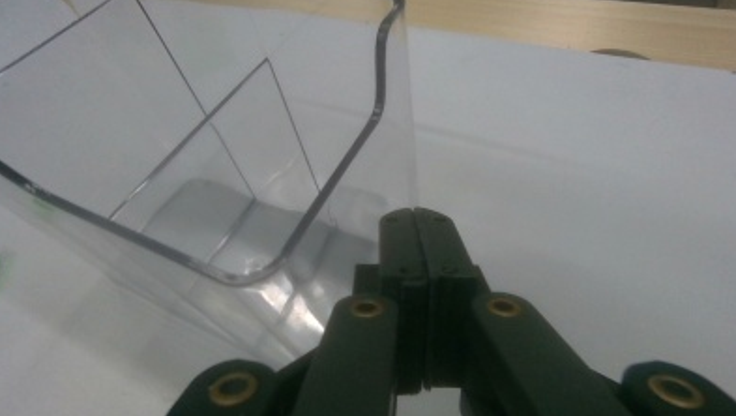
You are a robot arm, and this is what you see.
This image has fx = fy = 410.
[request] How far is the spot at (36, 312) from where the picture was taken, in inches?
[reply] 7 in
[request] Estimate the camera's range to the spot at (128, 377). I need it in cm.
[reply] 15 cm
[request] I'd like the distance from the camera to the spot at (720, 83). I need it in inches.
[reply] 8 in
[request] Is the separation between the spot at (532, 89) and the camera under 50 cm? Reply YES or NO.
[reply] YES
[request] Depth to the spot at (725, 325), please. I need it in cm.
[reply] 13 cm
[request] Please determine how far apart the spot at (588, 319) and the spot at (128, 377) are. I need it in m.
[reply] 0.16 m
